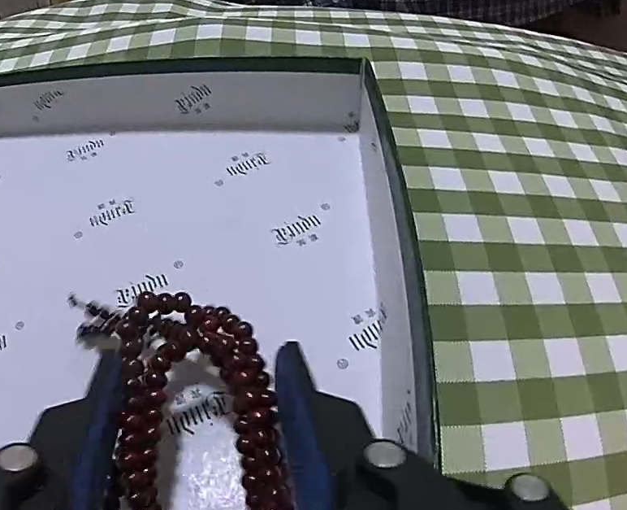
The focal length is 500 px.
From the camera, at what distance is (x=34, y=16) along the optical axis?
33.8 centimetres

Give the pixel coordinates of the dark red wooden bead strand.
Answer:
(205, 439)

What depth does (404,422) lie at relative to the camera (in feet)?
0.388

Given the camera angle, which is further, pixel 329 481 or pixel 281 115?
pixel 281 115

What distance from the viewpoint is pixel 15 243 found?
169 mm

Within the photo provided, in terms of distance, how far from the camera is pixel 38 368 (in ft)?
0.446

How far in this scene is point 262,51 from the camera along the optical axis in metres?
0.262

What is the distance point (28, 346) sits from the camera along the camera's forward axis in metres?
0.141

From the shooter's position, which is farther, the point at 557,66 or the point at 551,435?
the point at 557,66

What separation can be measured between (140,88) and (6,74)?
2.82 inches

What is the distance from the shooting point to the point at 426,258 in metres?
0.177

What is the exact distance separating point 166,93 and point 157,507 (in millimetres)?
171

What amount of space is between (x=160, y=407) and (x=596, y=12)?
166.1 centimetres

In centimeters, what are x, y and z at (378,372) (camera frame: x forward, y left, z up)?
(14.5, -2.0, -3.4)

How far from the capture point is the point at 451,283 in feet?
0.561

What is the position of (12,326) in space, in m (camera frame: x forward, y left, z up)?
(0.145, 0.100, -0.025)

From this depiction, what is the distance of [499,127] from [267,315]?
16.1cm
